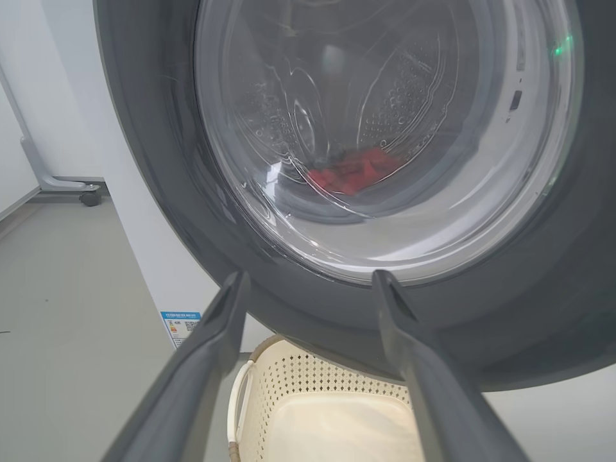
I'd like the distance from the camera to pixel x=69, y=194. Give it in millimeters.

940 millimeters

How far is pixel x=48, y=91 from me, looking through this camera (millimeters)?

755 millimeters

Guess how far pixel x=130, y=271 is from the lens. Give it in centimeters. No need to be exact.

73 centimeters

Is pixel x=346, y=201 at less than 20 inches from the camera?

yes

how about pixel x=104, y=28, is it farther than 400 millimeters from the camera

no

